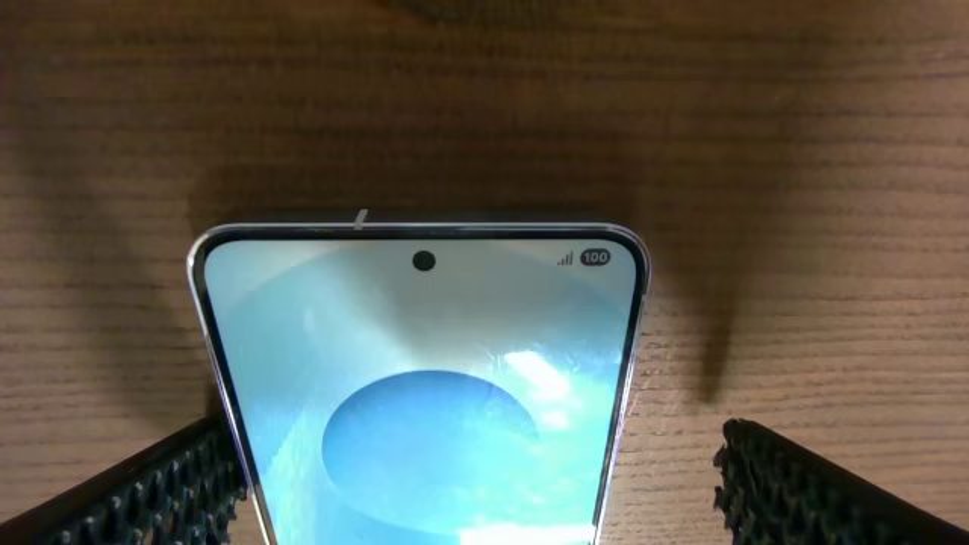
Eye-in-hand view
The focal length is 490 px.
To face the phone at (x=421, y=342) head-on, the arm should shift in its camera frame up.
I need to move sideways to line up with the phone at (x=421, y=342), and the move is 1.0 centimeters to the left.
